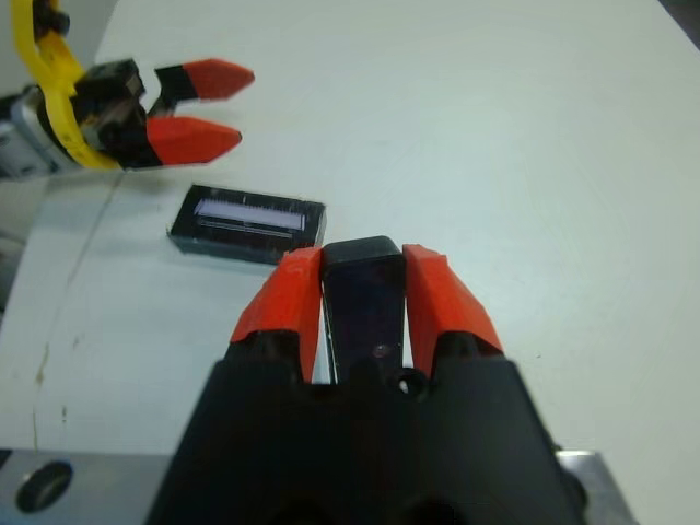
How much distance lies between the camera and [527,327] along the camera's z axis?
0.27 metres

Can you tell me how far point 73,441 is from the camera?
0.689 feet

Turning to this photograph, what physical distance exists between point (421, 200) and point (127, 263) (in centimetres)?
25.5

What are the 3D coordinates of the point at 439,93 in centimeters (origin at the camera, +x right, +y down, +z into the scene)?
(8.7, -20.9, 36.0)

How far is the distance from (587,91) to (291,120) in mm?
347

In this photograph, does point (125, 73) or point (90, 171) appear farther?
point (90, 171)

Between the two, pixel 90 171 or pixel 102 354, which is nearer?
pixel 102 354

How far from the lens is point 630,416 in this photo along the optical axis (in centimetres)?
24.7

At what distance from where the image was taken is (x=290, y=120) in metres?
0.33

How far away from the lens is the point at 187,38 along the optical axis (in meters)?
0.36

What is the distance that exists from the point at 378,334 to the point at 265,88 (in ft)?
1.09

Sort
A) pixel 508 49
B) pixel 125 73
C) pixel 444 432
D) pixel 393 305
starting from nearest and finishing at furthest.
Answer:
pixel 444 432 → pixel 393 305 → pixel 125 73 → pixel 508 49

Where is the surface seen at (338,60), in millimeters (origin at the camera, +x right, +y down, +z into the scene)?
(-25, -252, 369)

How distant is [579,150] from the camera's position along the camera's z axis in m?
0.34

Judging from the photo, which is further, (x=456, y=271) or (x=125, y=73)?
(x=456, y=271)

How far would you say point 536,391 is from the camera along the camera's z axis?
0.25 m

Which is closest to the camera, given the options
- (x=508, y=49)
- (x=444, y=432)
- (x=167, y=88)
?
(x=444, y=432)

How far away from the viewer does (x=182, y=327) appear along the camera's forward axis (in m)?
0.24

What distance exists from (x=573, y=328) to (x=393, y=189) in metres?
0.20

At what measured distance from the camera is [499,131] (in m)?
0.34

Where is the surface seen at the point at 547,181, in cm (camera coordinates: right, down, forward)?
(18.6, -10.2, 32.4)

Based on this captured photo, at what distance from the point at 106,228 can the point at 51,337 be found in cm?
9.3

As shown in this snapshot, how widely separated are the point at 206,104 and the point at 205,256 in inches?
6.90
